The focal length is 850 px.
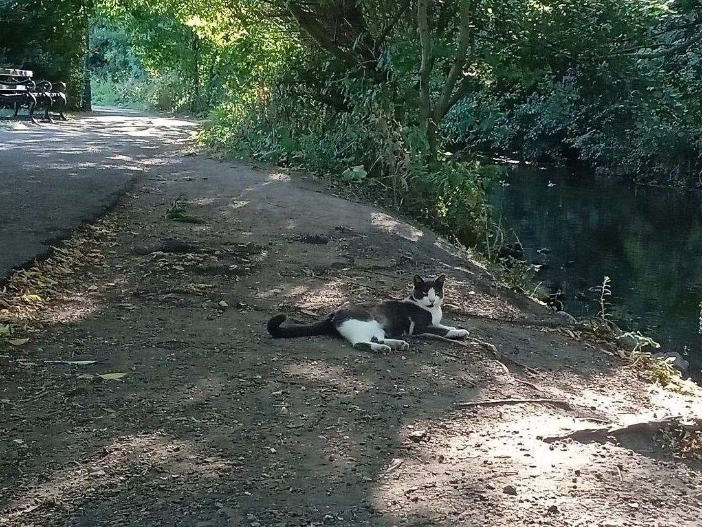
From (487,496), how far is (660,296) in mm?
10378

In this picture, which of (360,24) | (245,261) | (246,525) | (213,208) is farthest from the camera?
(360,24)

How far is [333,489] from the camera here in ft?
11.0

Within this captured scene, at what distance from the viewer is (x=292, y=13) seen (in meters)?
14.8

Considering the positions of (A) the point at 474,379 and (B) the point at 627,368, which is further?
(B) the point at 627,368

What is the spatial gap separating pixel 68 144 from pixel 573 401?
39.9 ft

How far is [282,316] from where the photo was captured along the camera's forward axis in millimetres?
5270

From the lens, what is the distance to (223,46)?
1963cm

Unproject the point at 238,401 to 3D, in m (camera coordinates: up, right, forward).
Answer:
(-0.69, -0.56, 4.24)

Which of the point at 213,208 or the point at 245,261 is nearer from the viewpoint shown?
the point at 245,261

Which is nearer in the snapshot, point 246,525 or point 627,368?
point 246,525

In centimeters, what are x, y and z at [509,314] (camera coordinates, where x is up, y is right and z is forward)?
(-44, 136, 728)

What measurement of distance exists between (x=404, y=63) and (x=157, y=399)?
10.4 meters

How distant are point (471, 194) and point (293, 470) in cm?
967

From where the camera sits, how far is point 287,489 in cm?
334

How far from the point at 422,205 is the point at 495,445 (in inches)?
341

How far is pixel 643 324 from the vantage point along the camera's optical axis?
37.0 ft

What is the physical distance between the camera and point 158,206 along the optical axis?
9486 millimetres

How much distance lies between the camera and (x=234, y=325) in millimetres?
5601

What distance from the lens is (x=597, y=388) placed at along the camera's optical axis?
5.57 m

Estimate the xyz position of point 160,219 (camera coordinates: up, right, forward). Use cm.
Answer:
(44, -194, 870)

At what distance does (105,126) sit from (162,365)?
18356 millimetres

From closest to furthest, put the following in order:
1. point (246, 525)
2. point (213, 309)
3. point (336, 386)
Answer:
point (246, 525) < point (336, 386) < point (213, 309)
